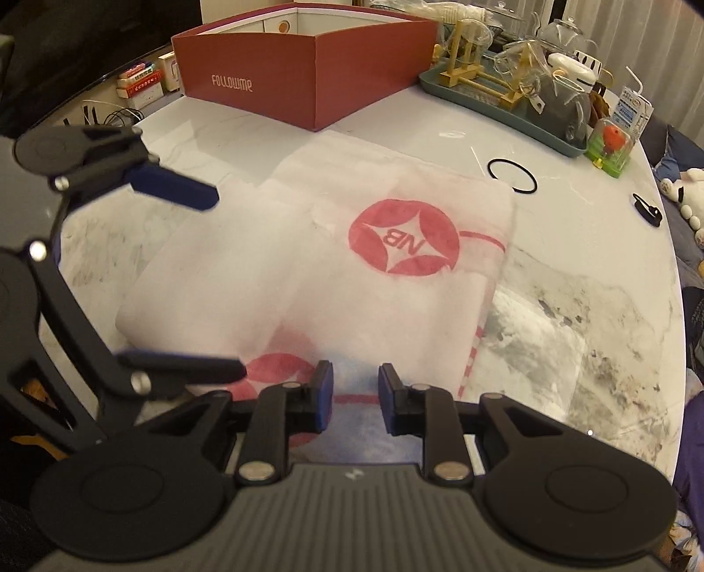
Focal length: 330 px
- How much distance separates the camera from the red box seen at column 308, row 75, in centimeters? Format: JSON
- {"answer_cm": 24.8}
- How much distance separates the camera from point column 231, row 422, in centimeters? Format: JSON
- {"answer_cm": 8.6}
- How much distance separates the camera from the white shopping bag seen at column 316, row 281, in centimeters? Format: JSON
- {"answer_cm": 19.5}
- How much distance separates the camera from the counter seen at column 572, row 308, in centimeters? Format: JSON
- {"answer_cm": 20.7}
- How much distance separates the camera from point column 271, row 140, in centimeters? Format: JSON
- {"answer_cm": 29.3}
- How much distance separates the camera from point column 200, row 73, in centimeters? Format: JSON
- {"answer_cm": 31.0}
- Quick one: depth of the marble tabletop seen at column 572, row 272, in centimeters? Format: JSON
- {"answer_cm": 22.5}
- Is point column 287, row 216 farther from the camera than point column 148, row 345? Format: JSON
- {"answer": true}
